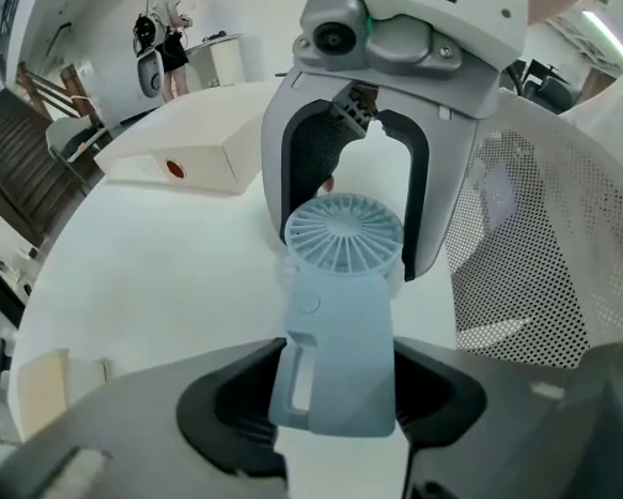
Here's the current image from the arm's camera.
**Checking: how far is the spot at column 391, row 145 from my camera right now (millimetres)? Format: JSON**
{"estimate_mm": 217}

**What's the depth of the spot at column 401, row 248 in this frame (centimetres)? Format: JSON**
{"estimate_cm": 10.7}

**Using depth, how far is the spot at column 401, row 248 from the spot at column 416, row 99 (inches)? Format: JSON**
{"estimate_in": 3.7}

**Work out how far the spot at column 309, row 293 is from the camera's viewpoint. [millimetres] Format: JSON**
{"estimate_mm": 102}

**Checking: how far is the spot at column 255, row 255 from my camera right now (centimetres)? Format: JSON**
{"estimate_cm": 15.1}

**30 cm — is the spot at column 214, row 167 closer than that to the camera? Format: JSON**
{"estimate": true}

